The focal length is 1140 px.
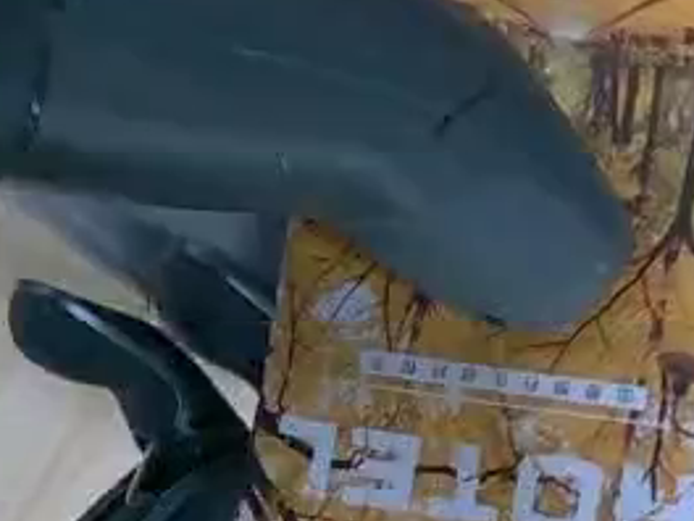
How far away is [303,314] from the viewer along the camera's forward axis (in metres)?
0.125

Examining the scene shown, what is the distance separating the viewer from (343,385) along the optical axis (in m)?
0.123

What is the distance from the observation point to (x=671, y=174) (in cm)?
11.7

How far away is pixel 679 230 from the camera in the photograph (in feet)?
0.382
